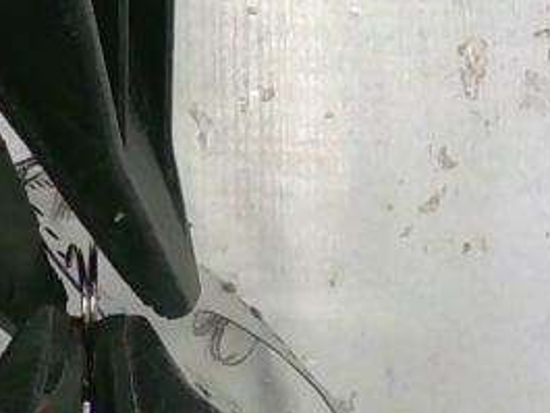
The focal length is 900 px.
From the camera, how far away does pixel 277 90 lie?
33.1 centimetres

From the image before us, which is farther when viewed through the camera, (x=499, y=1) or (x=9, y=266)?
(x=499, y=1)

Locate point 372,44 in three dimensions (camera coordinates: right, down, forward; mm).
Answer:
(33, -58, 336)

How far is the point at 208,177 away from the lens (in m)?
0.328

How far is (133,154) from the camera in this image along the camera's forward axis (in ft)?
0.427

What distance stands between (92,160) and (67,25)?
0.073ft

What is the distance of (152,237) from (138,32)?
0.035 meters

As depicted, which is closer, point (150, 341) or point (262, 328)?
point (150, 341)

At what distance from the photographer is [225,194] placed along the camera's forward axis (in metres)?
0.329

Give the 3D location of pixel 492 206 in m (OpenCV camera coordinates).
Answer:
(0.077, 0.000, 0.346)

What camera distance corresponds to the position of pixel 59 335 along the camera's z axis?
0.124 meters

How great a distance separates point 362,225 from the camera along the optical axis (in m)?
0.338

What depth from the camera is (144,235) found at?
13.0 centimetres

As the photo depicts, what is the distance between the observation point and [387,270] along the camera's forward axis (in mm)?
340

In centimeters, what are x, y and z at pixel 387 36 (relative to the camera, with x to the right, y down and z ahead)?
(3.8, -6.1, 33.7)

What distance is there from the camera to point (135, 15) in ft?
0.472

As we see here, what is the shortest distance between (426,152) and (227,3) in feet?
0.295

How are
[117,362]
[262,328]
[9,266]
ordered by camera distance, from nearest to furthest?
[117,362]
[9,266]
[262,328]

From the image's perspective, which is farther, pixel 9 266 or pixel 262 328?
pixel 262 328

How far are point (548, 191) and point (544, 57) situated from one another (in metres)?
0.049

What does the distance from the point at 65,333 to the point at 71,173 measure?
0.078 feet

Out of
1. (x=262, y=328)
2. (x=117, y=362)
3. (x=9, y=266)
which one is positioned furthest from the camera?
(x=262, y=328)

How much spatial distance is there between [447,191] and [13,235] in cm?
23.1
